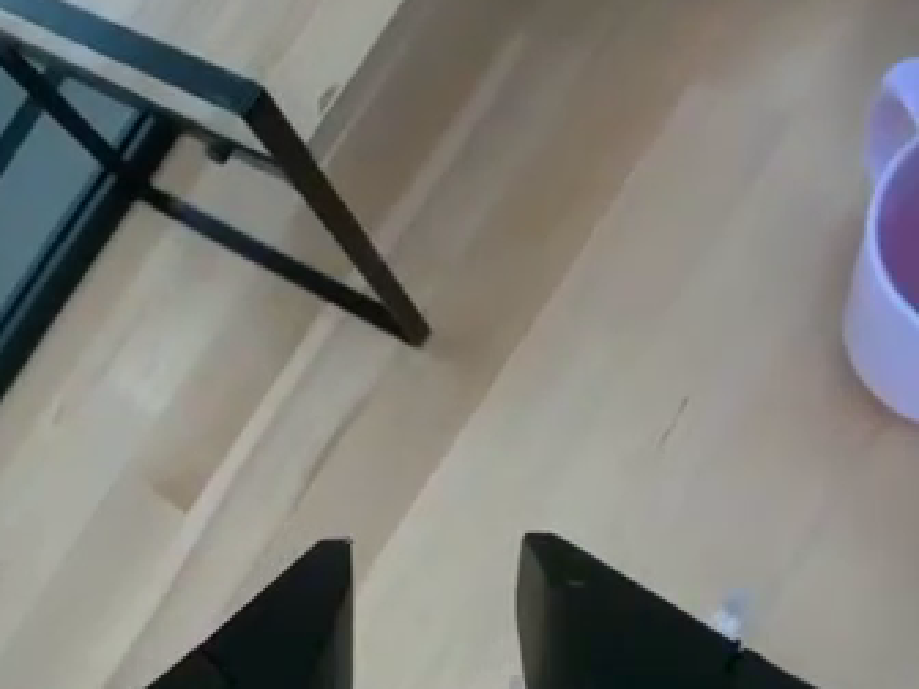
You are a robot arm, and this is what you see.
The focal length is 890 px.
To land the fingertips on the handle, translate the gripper 0.17 m to the right, 0.06 m up and 0.20 m forward.
